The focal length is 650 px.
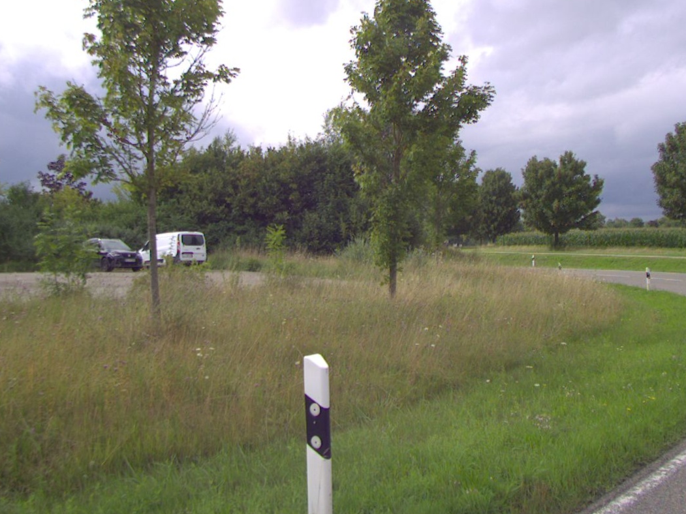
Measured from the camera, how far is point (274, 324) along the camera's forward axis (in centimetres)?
1085

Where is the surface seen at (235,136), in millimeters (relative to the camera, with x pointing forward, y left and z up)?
(46726, 7845, 8473)

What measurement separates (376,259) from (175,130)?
5518mm

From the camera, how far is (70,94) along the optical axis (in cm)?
952

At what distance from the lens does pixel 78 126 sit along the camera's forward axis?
360 inches

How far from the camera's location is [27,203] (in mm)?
37536

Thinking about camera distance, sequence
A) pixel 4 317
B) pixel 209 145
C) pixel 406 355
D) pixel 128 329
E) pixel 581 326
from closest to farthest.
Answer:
pixel 128 329, pixel 406 355, pixel 4 317, pixel 581 326, pixel 209 145

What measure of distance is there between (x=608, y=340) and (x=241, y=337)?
23.4ft

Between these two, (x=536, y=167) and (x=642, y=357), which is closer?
(x=642, y=357)

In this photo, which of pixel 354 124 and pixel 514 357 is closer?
pixel 514 357

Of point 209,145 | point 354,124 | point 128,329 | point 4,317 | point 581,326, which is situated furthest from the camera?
point 209,145

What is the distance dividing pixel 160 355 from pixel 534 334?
260 inches

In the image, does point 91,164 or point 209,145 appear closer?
point 91,164

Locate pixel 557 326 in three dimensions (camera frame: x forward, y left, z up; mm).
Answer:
(11986, -3859, -1205)

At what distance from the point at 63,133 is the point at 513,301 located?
11.7 m

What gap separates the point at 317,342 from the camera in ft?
30.6

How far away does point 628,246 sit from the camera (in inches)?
2566

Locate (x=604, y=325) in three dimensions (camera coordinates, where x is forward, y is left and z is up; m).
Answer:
(15.13, -5.94, -1.49)

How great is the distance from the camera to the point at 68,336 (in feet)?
26.7

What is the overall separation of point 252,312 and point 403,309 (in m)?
3.10

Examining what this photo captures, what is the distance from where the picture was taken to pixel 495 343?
1015cm

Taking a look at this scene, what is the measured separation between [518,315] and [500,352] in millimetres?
3837

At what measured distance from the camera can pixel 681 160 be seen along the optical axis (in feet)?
179
